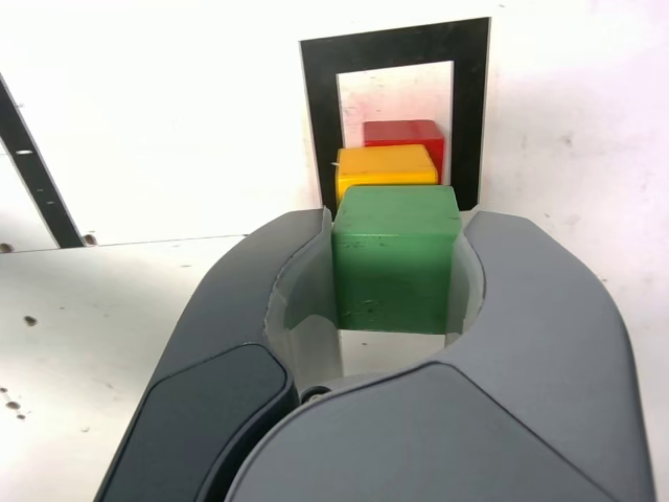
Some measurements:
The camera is 0.238 m above the table.
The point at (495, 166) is 0.000 m above the table.
